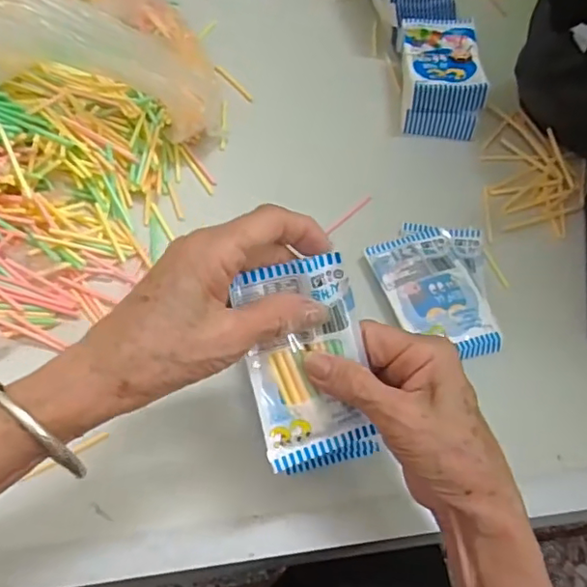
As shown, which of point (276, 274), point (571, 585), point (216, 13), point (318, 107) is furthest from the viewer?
point (571, 585)

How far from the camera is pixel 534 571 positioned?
0.267 metres

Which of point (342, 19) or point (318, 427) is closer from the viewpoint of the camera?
point (318, 427)

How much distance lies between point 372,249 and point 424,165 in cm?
12.1

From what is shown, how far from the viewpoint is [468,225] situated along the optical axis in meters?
0.477

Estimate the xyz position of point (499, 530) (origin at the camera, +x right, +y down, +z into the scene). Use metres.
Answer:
(0.097, 0.112, 0.267)

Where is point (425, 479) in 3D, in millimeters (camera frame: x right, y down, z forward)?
(64, 90, 273)

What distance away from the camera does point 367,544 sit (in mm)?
341

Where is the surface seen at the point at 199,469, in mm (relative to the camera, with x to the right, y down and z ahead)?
(-62, 116, 370)

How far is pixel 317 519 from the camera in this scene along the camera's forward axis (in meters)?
0.350

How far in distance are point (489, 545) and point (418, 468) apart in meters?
0.051

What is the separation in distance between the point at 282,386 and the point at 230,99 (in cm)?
35.2

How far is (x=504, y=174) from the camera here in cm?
50.7

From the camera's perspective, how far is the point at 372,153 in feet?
1.717

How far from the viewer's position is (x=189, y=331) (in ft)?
0.793

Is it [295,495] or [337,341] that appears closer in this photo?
[337,341]

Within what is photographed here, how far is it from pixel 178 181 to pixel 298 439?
283 mm

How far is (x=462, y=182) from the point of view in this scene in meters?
0.505

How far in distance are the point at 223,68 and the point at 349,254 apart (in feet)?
0.852

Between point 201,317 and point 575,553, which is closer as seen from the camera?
point 201,317

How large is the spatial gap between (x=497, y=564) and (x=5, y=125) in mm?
447

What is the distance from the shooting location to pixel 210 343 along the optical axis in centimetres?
24.8

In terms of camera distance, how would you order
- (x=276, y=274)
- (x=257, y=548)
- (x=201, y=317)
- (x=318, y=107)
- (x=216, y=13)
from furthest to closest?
(x=216, y=13), (x=318, y=107), (x=257, y=548), (x=276, y=274), (x=201, y=317)
